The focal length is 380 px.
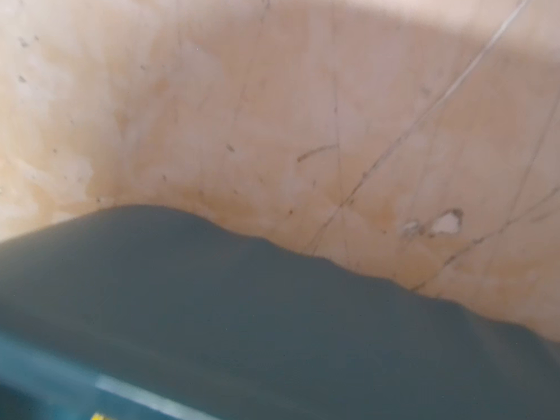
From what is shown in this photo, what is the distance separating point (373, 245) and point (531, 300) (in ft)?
0.133

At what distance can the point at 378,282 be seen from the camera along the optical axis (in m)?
0.092

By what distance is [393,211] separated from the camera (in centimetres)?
9.3

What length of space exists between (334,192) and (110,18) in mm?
69

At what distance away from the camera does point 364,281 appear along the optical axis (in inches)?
3.60

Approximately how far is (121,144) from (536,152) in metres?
0.103

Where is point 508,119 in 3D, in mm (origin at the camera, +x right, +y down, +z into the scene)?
(51, -19, 82)

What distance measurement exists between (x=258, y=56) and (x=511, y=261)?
0.076m

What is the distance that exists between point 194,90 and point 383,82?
4.6cm

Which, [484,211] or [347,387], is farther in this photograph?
[484,211]

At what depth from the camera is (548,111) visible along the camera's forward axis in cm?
8.0

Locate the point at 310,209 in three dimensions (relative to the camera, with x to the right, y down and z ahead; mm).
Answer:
(8, 0, 97)

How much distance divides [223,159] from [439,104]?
0.176 feet

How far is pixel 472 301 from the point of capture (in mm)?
94

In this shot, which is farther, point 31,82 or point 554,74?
point 31,82

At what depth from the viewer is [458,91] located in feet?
0.272

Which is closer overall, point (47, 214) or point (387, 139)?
point (387, 139)

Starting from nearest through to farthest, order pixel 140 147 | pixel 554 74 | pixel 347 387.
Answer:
pixel 347 387, pixel 554 74, pixel 140 147

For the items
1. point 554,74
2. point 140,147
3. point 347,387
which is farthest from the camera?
point 140,147

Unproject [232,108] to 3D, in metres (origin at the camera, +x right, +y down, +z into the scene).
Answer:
(-0.012, -0.024, 0.095)

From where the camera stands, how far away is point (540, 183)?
84mm

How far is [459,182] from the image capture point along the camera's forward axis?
3.45 inches

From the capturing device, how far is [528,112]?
81mm
